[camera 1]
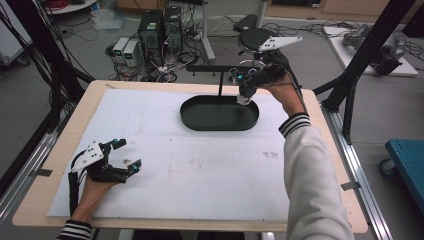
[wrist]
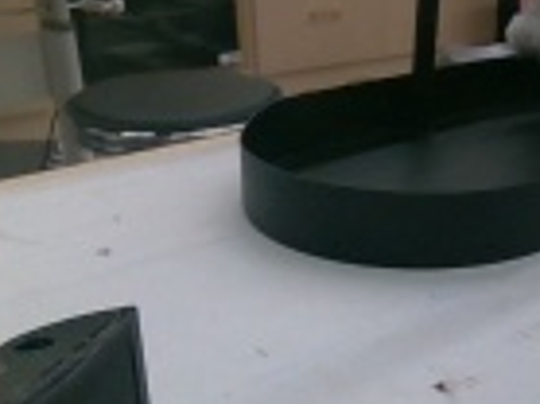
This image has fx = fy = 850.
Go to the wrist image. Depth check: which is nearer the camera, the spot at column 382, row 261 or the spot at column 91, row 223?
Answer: The spot at column 382, row 261.
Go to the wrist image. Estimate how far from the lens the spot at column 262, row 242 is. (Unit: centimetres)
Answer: 34.0 centimeters.
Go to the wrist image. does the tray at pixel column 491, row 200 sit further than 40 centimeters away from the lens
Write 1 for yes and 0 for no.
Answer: 0
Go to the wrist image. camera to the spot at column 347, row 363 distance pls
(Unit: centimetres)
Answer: 25.3 centimeters.
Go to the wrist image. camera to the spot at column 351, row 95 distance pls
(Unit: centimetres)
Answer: 44.2 centimeters.
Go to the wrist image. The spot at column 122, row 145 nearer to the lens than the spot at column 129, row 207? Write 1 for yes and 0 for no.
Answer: 0
